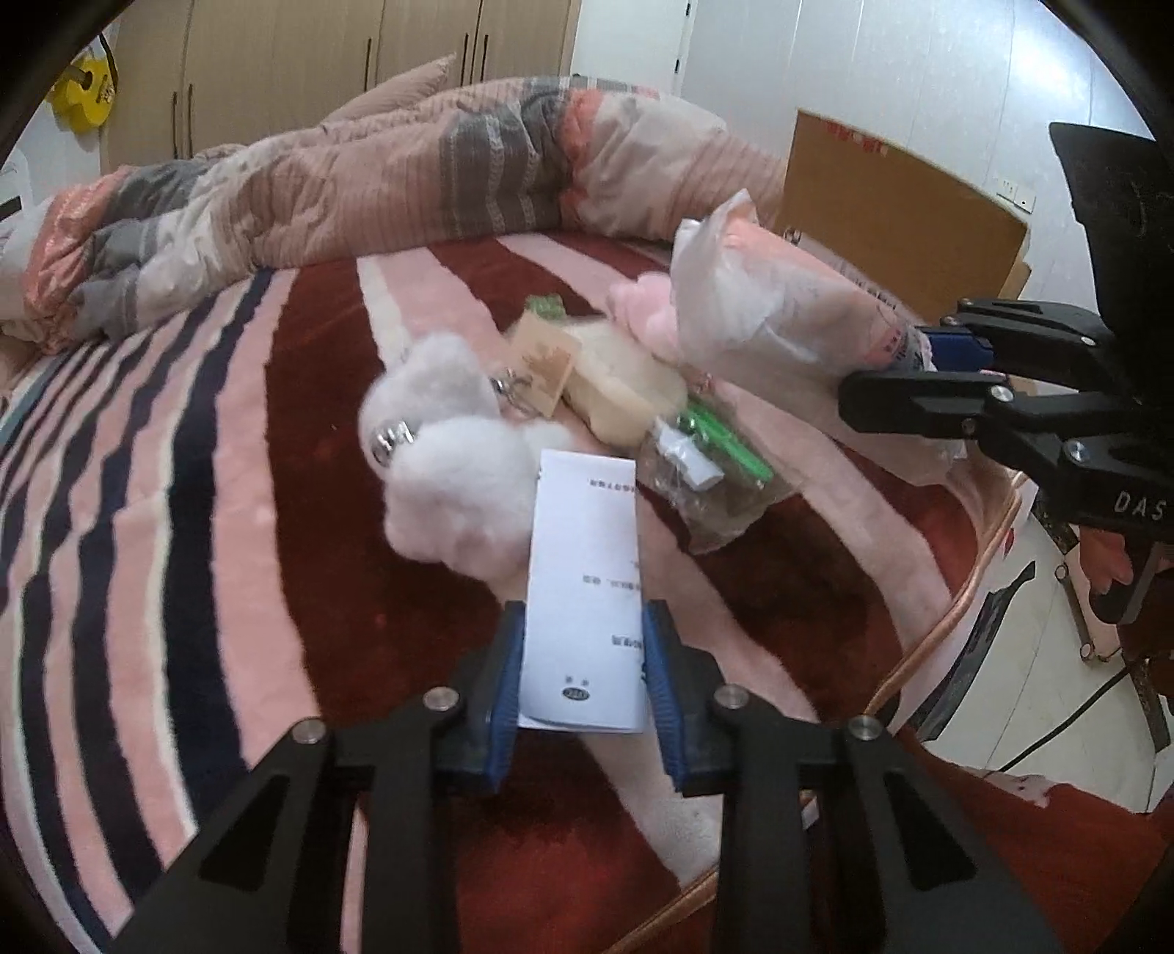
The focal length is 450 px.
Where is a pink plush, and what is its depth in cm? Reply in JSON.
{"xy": [637, 306], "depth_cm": 20.9}
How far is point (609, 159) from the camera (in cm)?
38.6
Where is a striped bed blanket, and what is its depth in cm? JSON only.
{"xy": [238, 514], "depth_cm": 15.9}
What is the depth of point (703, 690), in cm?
8.4
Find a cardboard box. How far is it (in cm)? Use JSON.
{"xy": [923, 233], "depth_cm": 15.7}
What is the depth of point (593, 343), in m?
0.217
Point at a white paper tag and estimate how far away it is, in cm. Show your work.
Pixel: (585, 607)
Edges: (528, 589), (640, 593)
Span in the image = √((640 − 528)² + (593 − 589)²) = 112 px
Actual span ≈ 3.2 cm
Depth = focal length × actual span ÷ span in the image = 450 × 3.2 ÷ 112 = 12.9 cm
